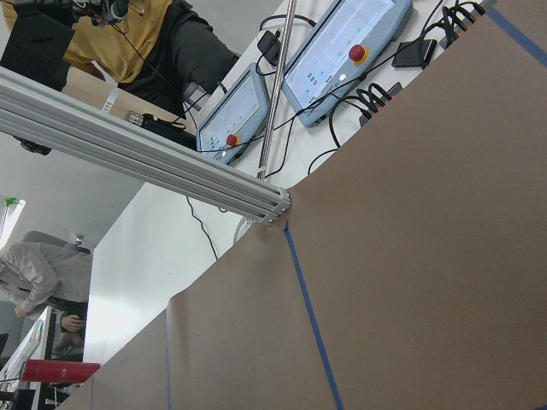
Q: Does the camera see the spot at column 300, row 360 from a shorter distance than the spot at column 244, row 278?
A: Yes
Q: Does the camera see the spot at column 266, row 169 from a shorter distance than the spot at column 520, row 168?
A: No
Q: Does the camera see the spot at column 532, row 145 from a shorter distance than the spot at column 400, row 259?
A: Yes
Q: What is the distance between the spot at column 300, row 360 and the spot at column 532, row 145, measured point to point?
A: 15.1 inches
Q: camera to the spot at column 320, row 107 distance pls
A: 31.1 inches
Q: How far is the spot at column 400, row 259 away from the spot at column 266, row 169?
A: 19.2 inches
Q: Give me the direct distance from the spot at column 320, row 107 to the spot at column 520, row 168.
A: 17.7 inches
